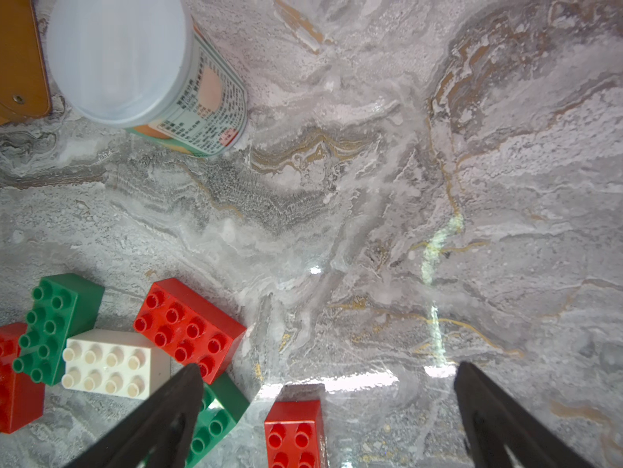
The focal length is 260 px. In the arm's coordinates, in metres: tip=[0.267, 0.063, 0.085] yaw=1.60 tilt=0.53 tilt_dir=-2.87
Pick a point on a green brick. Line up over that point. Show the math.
Green brick: at (67, 298)
Going straight down, the gripper lands at: (344, 320)
Error right in the image ≈ -0.185 m
Error up in the image ≈ 0.010 m
Image right, in the arm's axes = (cos(yaw), sin(yaw)) = (cos(1.60), sin(1.60)) = (-0.029, 1.000)
Image up, in the arm's axes = (-sin(yaw), cos(yaw)) = (-1.000, -0.029)
Move = error right × image right + error up × image up = -0.185 × (-0.029, 1.000) + 0.010 × (-1.000, -0.029) = (-0.005, -0.185) m
Target = tip + move = (0.267, 0.063) + (-0.005, -0.185) = (0.262, -0.122) m
Distance to move = √((-0.005)² + (-0.185)²) = 0.185 m
Lined up already (within 0.02 m)? 0.185 ≥ 0.02, so no
